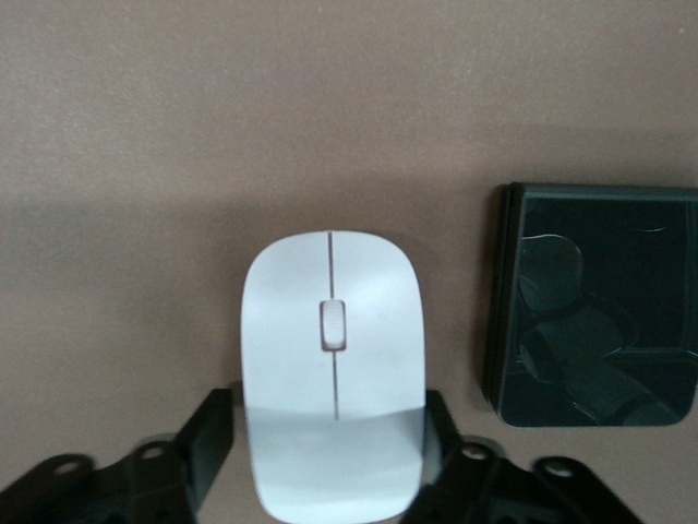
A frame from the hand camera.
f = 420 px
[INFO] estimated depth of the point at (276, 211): 14 cm.
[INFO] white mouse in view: True.
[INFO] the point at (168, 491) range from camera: 9 cm.
